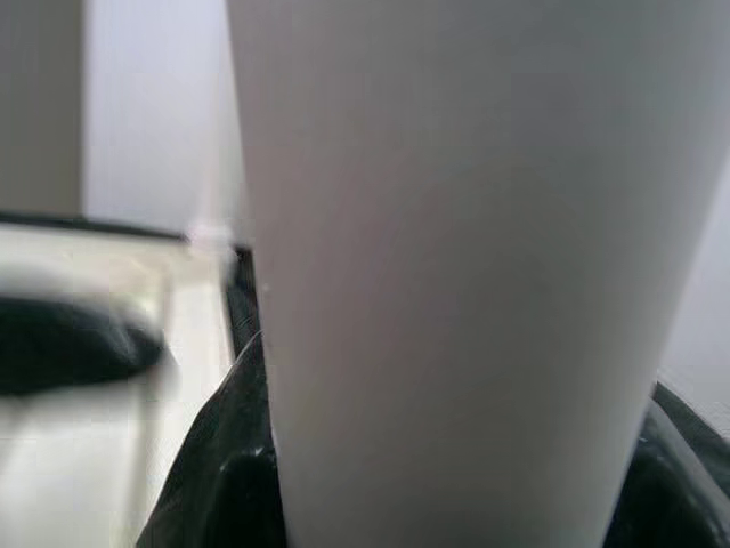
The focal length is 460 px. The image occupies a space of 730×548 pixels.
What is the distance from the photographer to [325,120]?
0.168ft

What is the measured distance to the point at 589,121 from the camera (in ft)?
0.156

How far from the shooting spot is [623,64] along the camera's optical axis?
0.046 metres

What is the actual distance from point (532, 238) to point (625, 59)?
20 millimetres

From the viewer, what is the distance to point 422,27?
0.045 m

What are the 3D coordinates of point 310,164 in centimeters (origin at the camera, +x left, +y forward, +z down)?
(0.6, 5.4, -1.2)

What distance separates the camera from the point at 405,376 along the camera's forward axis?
0.057 meters

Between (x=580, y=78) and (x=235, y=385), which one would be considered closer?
(x=580, y=78)

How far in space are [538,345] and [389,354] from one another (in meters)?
0.018

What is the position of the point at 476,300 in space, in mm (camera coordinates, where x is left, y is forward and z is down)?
(-13, 53, 4)

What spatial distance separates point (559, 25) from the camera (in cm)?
4.4

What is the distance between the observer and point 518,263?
0.052m

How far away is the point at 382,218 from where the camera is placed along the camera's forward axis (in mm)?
52

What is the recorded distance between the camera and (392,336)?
0.056 metres

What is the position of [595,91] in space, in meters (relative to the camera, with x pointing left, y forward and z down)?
(-0.024, 0.047, -0.018)

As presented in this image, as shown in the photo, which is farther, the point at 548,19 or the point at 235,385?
the point at 235,385

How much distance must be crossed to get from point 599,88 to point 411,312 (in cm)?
3.1
